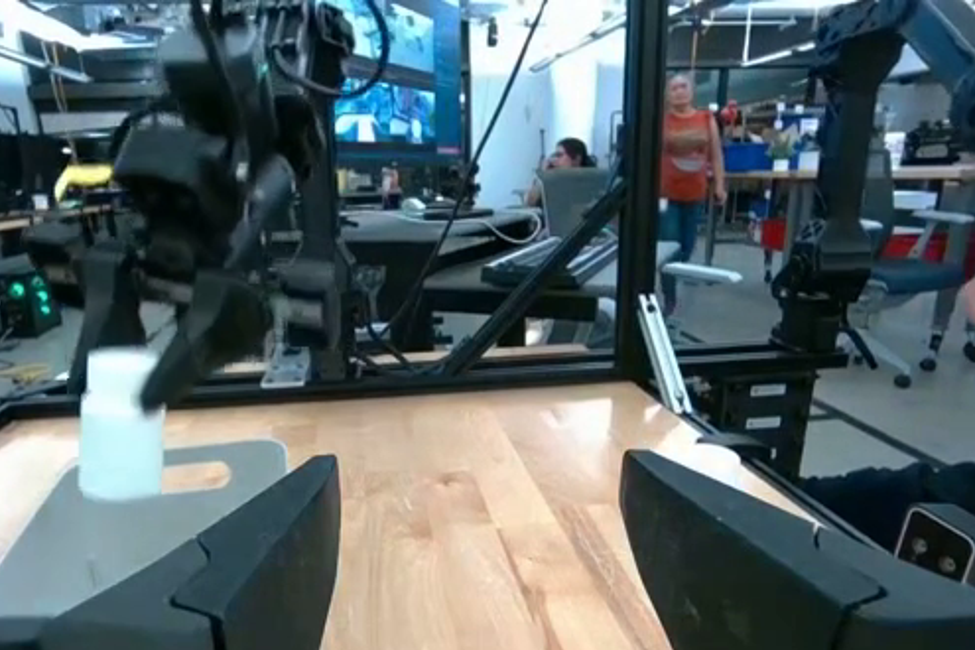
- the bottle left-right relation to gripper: left
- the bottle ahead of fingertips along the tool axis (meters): 0.179
